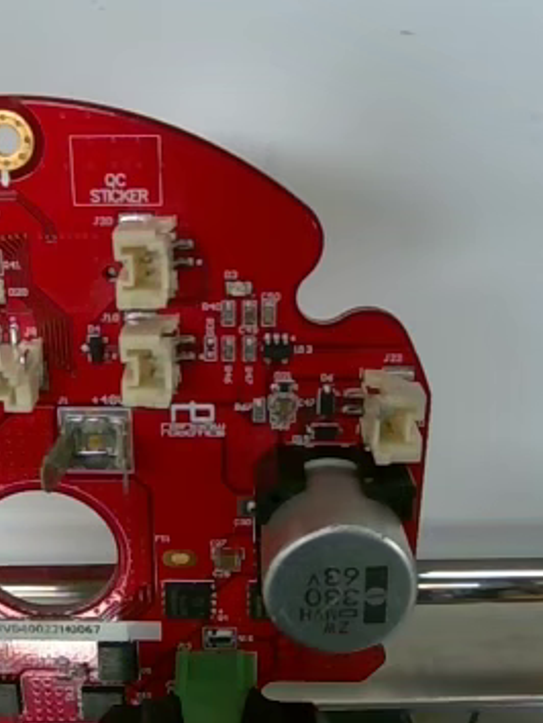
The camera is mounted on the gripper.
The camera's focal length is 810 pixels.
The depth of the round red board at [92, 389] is nine centimetres.
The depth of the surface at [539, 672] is seventeen centimetres.
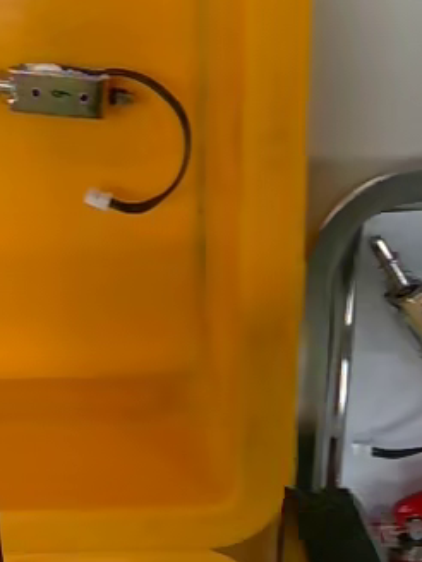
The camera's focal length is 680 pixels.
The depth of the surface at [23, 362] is twenty-six centimetres.
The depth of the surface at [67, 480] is twenty-two centimetres.
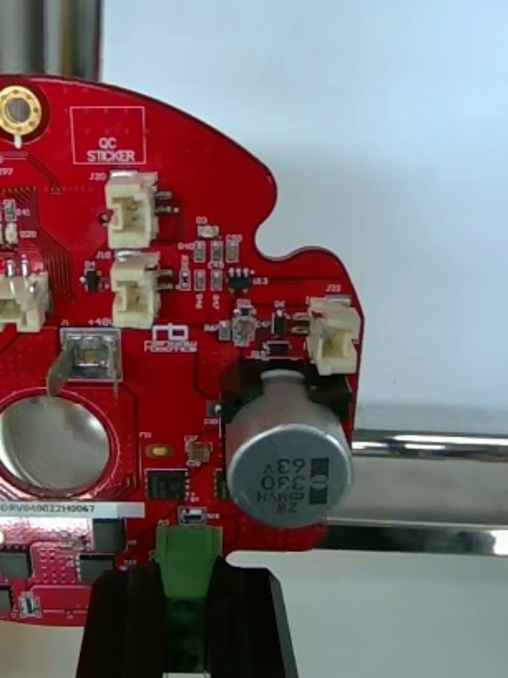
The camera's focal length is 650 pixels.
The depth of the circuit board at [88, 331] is ten centimetres.
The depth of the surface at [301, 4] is sixteen centimetres.
